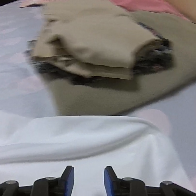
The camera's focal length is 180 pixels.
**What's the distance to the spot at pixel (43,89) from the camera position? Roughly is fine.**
About 0.38 meters.

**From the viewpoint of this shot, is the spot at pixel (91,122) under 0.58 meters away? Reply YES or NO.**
YES.

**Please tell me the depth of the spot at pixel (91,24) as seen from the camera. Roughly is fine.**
About 0.31 meters.

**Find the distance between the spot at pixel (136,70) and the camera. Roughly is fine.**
About 0.33 meters.

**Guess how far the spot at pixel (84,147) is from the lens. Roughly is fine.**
About 0.26 meters.

